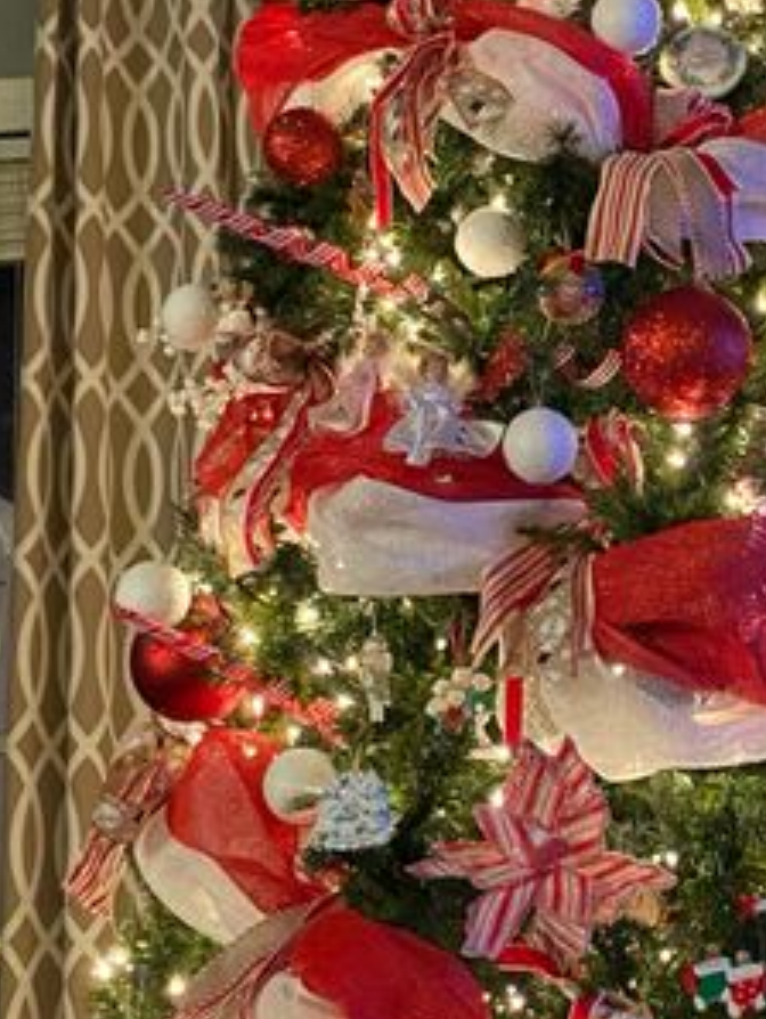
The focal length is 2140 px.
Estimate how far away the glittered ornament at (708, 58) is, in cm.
170.3
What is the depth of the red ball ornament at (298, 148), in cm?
185.7
